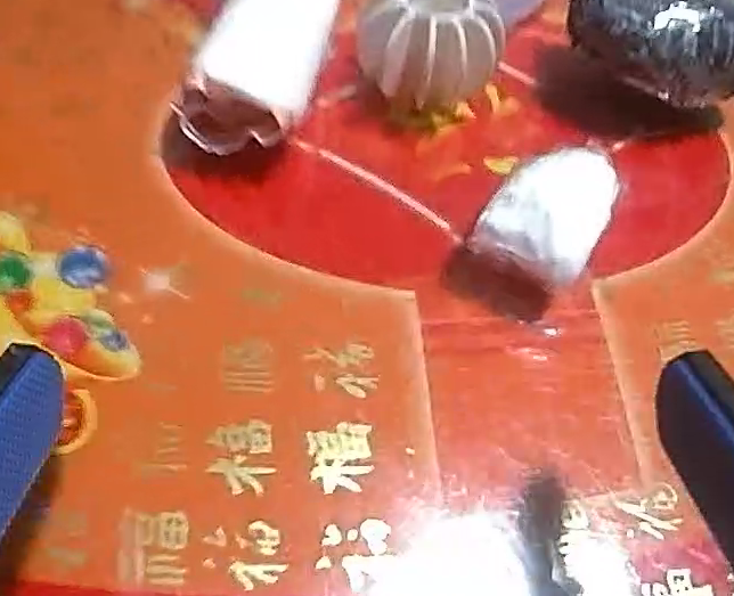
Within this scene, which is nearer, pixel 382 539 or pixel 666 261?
pixel 382 539

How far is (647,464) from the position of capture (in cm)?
15.2

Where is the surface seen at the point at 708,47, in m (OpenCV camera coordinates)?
(0.105, -0.071, 0.185)

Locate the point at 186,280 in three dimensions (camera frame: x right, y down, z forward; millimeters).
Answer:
(-44, -3, 168)

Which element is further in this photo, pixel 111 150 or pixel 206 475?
pixel 111 150

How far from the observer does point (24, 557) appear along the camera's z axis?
12.7 cm

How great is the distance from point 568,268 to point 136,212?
11.0 cm

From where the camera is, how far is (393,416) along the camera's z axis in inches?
6.10

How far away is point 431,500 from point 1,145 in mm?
154

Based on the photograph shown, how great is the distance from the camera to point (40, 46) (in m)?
0.211

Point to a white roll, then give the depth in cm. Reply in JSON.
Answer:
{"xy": [266, 49], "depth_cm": 17.5}

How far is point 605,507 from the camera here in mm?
146

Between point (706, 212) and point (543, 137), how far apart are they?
57mm

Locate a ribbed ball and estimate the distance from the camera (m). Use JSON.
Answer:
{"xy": [431, 32], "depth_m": 0.178}

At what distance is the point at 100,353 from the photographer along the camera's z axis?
0.509 ft

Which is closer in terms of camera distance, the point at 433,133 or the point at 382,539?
the point at 382,539

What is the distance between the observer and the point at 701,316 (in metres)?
0.176

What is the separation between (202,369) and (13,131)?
10.0 cm

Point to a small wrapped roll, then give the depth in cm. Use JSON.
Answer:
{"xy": [545, 220], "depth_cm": 15.9}

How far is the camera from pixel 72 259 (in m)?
0.168
